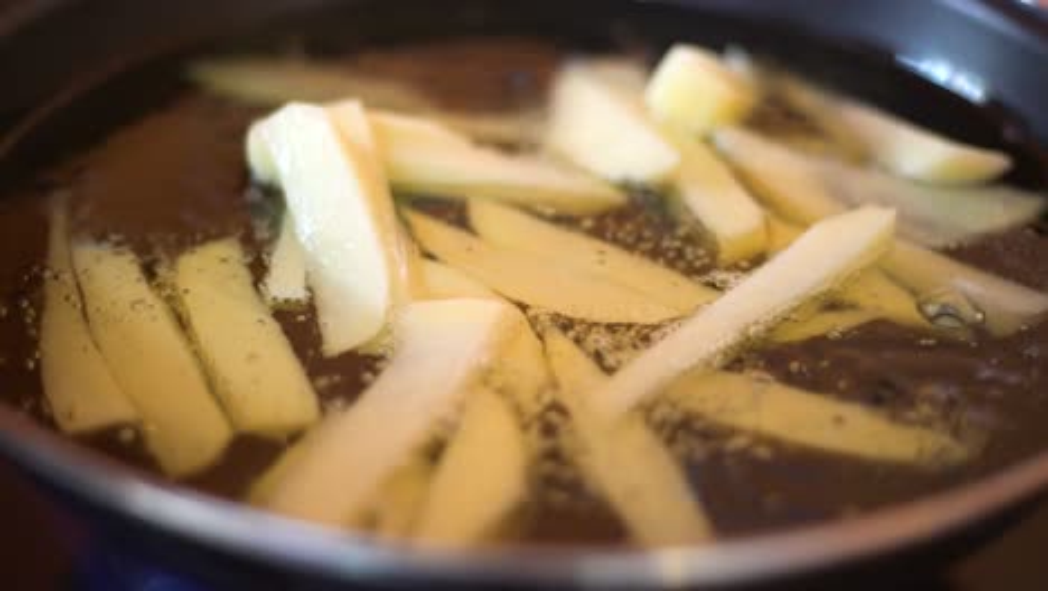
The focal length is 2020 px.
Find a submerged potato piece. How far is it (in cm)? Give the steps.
Pixel: (811, 419)
Opposite edges: (672, 386), (966, 457)
Span in pixels = √((966 - 672)² + (457 - 386)²) = 302 px
True span ≈ 5.8 cm
Distance from the camera = focal length · true span / span in pixels = 2020 · 5.8 / 302 = 38.8 cm
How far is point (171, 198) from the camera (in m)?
0.450
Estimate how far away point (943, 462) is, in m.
0.380
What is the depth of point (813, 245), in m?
0.423
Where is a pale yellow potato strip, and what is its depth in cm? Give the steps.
Pixel: (755, 305)
Opposite edges: (603, 406), (892, 213)
Span in pixels = √((892 - 603)² + (406 - 213)²) = 348 px
True span ≈ 7.1 cm
Distance from the camera = focal length · true span / span in pixels = 2020 · 7.1 / 348 = 41.2 cm
